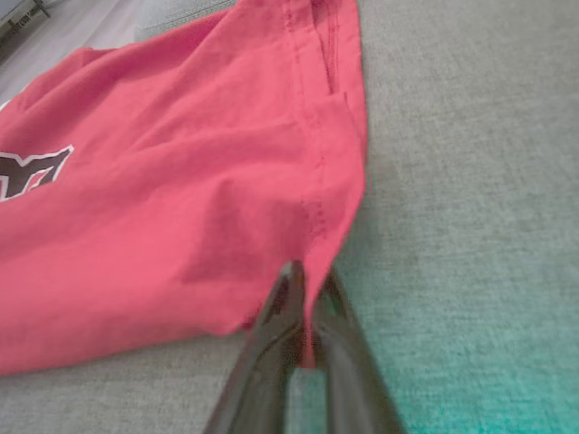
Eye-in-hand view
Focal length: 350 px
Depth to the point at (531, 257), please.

0.087 m

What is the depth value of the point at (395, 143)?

0.125 m

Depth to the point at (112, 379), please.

0.106 m

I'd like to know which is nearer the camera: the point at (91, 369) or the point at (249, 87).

the point at (91, 369)

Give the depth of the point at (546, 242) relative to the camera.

0.088 m

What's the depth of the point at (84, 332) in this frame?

0.108 m

